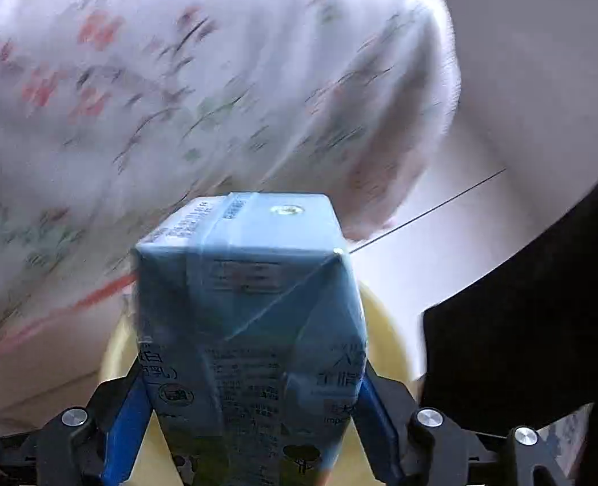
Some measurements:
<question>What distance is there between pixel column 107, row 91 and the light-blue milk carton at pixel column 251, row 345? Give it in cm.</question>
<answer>6.7</answer>
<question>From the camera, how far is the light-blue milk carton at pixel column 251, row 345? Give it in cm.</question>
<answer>7.1</answer>
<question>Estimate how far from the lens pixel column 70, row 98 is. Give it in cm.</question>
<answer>6.2</answer>
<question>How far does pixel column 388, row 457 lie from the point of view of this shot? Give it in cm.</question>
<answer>6.5</answer>
